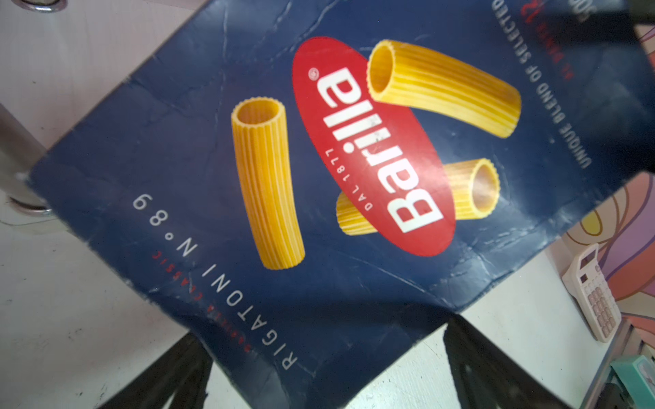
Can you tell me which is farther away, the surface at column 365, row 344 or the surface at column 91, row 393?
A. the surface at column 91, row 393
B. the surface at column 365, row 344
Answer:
A.
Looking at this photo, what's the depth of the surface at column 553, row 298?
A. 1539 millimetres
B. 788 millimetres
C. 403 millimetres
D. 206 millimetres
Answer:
C.
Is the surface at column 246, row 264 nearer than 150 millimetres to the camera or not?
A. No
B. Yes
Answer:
B.
